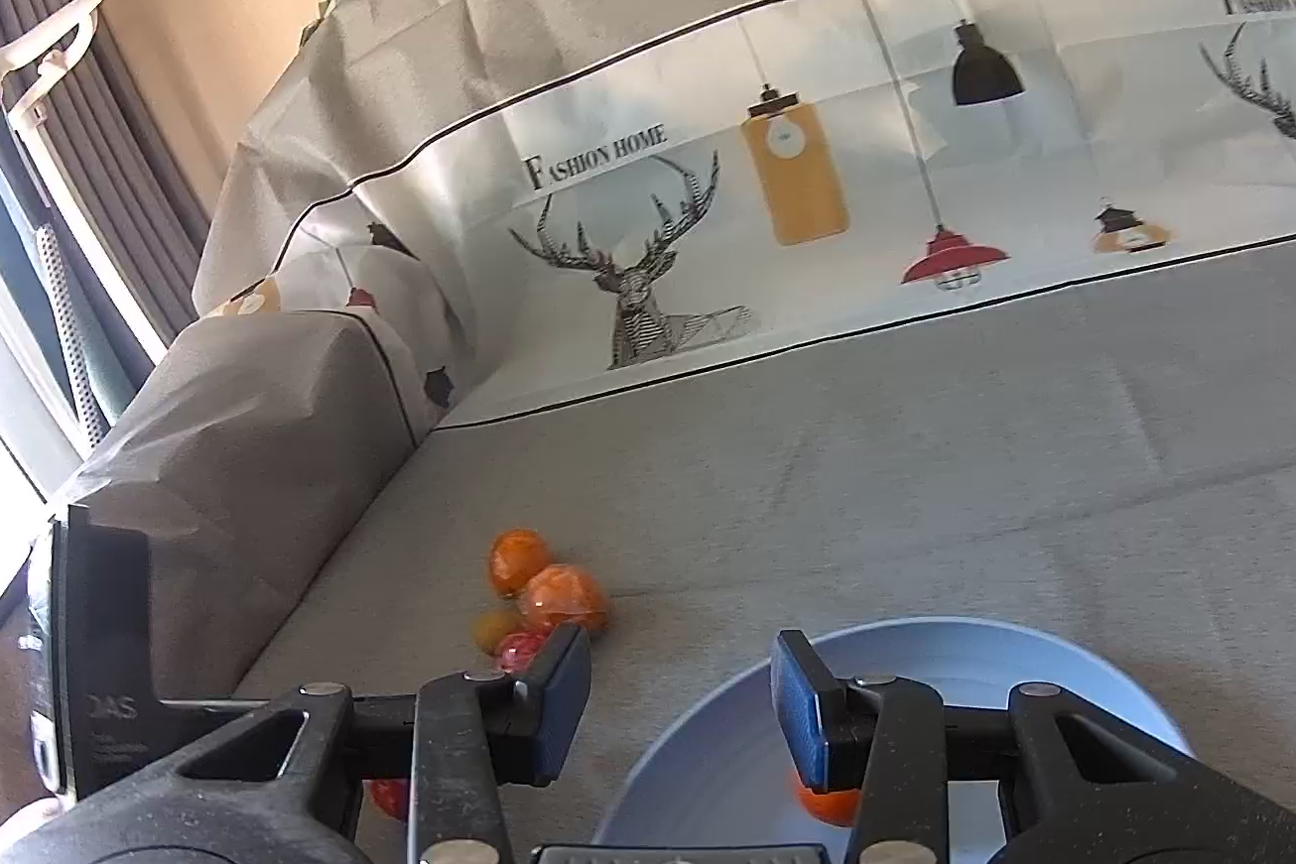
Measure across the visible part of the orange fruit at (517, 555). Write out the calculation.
True size ≈ 3.6 cm
Opposite edges: (489, 581), (539, 535)
Size in pixels = √((539 - 489)² + (581 - 535)²) = 68 px
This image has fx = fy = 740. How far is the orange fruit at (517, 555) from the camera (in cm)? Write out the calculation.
Depth = focal length · true size / size in pixels = 740 · 3.6 / 68 = 39.2 cm
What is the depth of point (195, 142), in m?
0.824
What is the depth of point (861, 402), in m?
0.421
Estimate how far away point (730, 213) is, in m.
0.571
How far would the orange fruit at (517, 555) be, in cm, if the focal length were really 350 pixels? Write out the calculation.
Depth = focal length · true size / size in pixels = 350 · 3.6 / 68 = 18.5 cm
